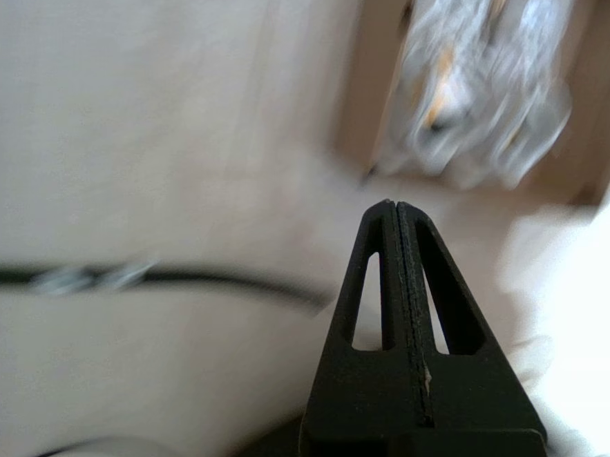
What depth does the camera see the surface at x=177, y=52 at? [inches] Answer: About 17.0 in.
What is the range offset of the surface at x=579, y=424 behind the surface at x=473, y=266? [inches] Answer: About 10.3 in.
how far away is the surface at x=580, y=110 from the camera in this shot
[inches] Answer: About 21.8 in.
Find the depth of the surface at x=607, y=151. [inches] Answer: About 20.7 in.
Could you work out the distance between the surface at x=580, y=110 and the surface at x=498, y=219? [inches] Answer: About 7.1 in.
